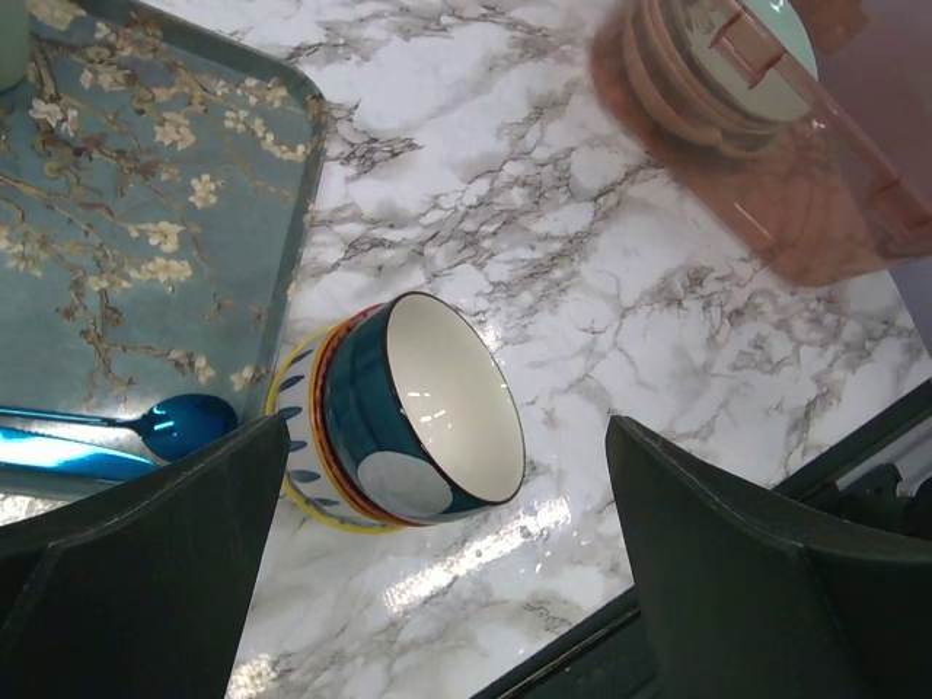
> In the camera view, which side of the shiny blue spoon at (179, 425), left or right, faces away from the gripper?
left
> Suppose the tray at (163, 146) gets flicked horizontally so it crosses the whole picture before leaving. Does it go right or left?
right
